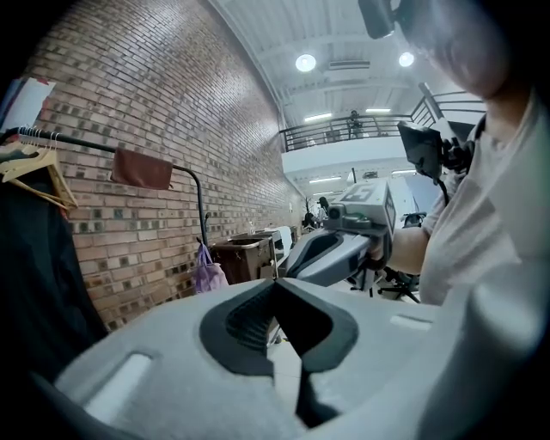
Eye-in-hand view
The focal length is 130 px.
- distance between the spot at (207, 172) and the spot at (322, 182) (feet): 16
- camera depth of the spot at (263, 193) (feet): 7
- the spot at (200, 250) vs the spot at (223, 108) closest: spot at (200, 250)
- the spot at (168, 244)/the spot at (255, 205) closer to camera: spot at (168, 244)
